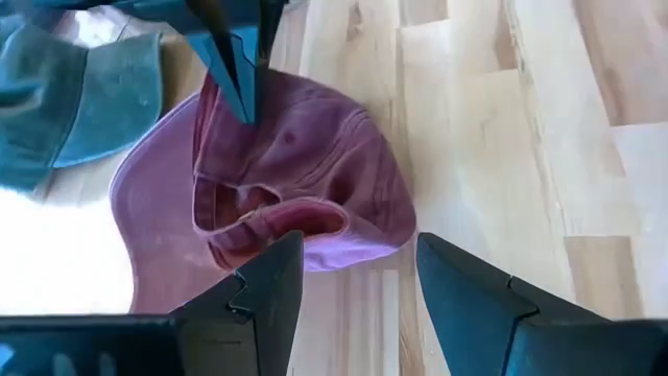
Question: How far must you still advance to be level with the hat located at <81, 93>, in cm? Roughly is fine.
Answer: 24 centimeters

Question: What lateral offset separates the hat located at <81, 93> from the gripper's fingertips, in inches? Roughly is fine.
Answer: 10 inches to the left

